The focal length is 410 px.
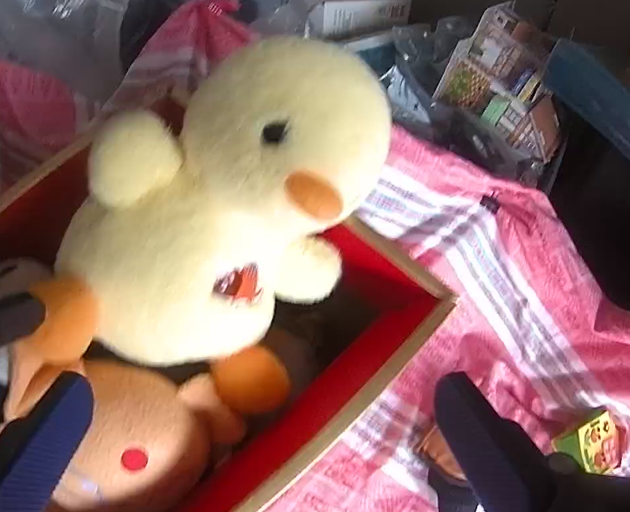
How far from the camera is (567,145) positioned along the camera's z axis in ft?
1.823

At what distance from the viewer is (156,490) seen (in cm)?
19.9

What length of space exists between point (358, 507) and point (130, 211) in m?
0.383

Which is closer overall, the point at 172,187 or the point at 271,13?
the point at 172,187

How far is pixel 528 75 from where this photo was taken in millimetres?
497

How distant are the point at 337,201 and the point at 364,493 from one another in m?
0.355

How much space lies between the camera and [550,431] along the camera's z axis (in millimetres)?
450

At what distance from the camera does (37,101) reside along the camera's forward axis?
0.344 m

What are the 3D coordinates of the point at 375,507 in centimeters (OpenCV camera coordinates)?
(7.4, 27.4, 38.7)

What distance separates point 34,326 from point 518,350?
54.5 centimetres

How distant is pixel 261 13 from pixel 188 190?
1.137ft

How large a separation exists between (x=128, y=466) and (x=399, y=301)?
0.207 meters

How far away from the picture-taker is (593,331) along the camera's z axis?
40.3 centimetres

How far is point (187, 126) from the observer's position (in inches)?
7.35

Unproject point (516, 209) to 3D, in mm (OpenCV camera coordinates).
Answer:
(246, -56, 453)

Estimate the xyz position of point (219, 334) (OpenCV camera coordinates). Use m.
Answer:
(-0.053, 0.044, 0.222)

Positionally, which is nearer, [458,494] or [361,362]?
[361,362]

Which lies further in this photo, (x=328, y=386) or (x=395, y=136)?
(x=395, y=136)

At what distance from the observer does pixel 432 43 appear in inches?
22.81

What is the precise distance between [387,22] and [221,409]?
0.830m

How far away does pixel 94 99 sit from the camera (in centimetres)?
36.9

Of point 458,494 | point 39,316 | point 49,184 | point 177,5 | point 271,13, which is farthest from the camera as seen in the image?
point 271,13

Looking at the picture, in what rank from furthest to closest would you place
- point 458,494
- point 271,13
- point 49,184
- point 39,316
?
point 271,13 > point 458,494 > point 49,184 > point 39,316
